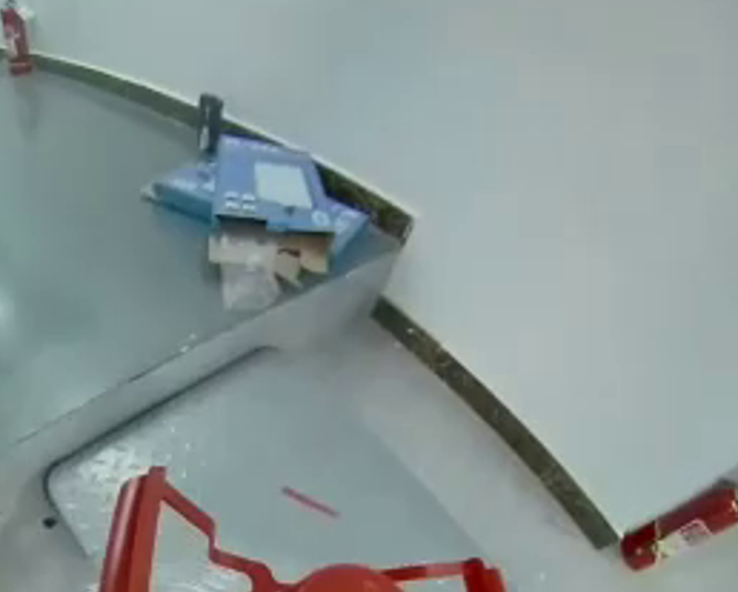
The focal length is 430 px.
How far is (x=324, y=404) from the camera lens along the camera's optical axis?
0.97m

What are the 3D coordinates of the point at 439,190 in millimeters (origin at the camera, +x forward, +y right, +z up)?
(1351, 196, 288)

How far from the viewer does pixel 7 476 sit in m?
0.51

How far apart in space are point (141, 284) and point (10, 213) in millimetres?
517

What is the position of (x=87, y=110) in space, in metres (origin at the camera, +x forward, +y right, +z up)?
(1.666, -1.066, 0.890)

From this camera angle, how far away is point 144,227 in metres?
1.09

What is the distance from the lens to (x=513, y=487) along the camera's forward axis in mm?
1318

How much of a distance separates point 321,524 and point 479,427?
31.94 inches

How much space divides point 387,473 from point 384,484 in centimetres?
3.1

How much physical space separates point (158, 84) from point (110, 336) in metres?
1.40

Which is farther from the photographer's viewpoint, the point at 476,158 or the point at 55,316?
the point at 476,158

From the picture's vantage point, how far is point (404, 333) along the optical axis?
5.059 feet

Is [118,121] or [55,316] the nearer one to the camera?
[55,316]

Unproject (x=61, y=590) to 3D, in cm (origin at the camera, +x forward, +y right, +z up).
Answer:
(54.2, -54.8, -54.3)

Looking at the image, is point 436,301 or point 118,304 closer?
point 118,304

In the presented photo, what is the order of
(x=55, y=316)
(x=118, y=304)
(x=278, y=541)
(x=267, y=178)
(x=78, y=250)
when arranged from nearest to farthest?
1. (x=278, y=541)
2. (x=55, y=316)
3. (x=118, y=304)
4. (x=78, y=250)
5. (x=267, y=178)

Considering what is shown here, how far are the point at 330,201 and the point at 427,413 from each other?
0.68 meters

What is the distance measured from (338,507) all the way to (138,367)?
47.3cm

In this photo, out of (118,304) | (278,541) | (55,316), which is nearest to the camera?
(278,541)

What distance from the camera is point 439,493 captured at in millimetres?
1171

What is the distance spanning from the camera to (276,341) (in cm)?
109.6

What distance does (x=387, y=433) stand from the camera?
1245 millimetres

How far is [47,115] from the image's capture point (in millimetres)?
1552
